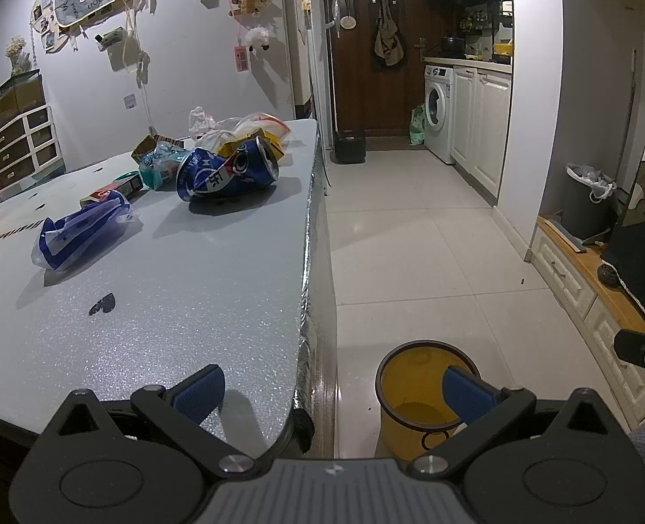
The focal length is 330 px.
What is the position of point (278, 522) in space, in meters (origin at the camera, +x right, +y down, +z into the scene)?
(-0.008, 0.042, 0.041)

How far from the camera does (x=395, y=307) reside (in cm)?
125.5

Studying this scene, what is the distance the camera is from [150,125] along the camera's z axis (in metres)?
1.15

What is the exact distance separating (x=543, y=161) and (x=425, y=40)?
2238 mm

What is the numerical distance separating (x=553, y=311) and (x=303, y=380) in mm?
1396

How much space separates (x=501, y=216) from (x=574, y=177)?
0.65 m

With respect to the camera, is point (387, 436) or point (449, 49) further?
point (449, 49)

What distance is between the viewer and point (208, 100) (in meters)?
1.11

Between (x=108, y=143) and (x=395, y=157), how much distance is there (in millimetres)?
2262

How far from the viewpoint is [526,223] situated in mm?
1409

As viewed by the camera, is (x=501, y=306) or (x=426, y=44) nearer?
(x=501, y=306)

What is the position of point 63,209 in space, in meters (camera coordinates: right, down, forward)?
(-0.464, -0.105, 0.454)

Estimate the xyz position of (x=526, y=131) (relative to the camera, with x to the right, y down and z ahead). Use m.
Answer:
(0.972, -0.659, 1.285)

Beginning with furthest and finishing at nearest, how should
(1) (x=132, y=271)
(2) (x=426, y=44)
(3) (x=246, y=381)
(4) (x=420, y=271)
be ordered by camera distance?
(2) (x=426, y=44) > (4) (x=420, y=271) > (1) (x=132, y=271) > (3) (x=246, y=381)

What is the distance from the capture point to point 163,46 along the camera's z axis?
3.166ft

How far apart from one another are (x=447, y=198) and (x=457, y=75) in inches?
38.34

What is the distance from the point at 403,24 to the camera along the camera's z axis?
253.2 centimetres

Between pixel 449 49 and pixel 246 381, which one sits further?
pixel 449 49

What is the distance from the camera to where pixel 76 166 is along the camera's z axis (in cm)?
121.4

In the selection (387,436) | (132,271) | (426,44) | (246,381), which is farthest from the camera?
(426,44)

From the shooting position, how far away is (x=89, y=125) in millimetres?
1112

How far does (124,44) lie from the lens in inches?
36.66

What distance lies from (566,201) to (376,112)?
2.33 m
